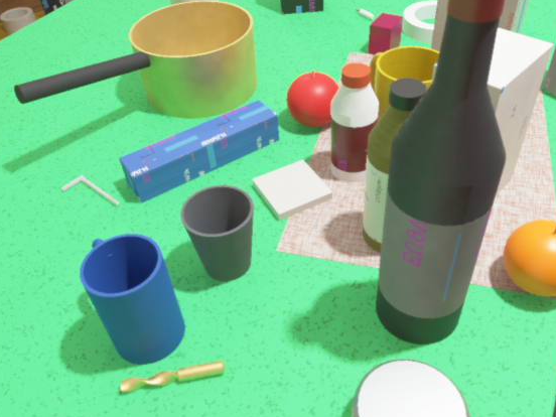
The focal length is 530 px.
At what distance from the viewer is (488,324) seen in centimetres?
47.6

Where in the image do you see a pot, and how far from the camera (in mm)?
[176, 77], 694 mm

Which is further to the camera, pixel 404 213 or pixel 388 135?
pixel 388 135

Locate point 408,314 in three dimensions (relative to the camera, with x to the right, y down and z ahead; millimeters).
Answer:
(108, 88, 442)

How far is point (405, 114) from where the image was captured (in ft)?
1.448

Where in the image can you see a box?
[199, 150]

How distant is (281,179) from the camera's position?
2.031 feet

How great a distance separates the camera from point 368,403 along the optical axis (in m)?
0.396

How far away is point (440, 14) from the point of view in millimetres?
697

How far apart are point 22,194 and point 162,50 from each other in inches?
12.17

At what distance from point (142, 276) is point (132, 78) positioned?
44.9 cm

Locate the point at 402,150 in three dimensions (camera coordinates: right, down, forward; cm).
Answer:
(8.3, -3.8, 35.3)

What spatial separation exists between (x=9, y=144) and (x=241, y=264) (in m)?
0.412

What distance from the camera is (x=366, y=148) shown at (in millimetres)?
591

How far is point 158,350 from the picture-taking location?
46.2 centimetres

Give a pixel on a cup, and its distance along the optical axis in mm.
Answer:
(221, 218), 539 mm

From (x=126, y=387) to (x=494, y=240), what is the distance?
0.380 m

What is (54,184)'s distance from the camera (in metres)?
0.657

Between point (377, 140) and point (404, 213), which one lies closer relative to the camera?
point (404, 213)
